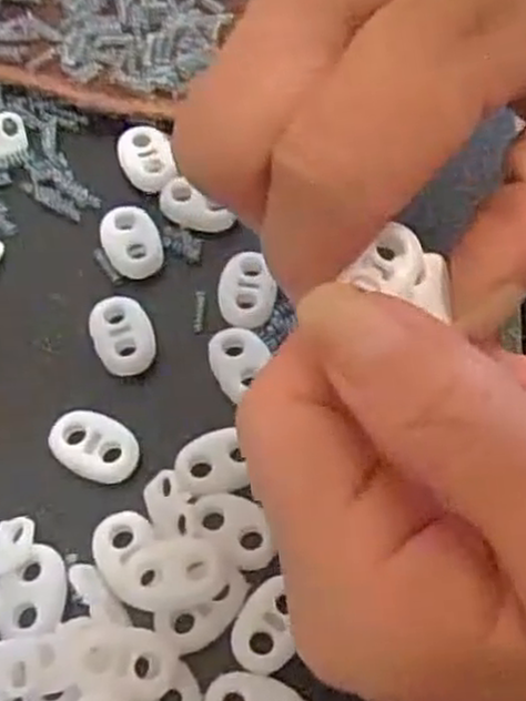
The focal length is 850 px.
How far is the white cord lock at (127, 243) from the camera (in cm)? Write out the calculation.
Opposite edges: (131, 206), (131, 280)
Physical size ≈ 2.1 cm
Apparent size = 280 - 206 = 74 px
Distance from the camera = focal length · physical size / apparent size = 850 · 2.1 / 74 = 24.1 cm
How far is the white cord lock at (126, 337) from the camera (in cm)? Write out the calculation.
Opposite edges: (122, 296), (122, 377)
Physical size ≈ 2.1 cm
Apparent size = 377 - 296 = 81 px
Distance from the camera = focal length · physical size / apparent size = 850 · 2.1 / 81 = 22.0 cm
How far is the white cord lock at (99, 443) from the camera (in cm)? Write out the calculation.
Opposite edges: (49, 447), (139, 447)
Physical size ≈ 2.2 cm
Apparent size = 139 - 49 = 90 px
Distance from the camera = focal length · physical size / apparent size = 850 · 2.2 / 90 = 20.8 cm
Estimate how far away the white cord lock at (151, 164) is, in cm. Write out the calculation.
Opposite edges: (147, 125), (147, 194)
Physical size ≈ 2.0 cm
Apparent size = 194 - 125 = 69 px
Distance from the camera = focal length · physical size / apparent size = 850 · 2.0 / 69 = 24.6 cm
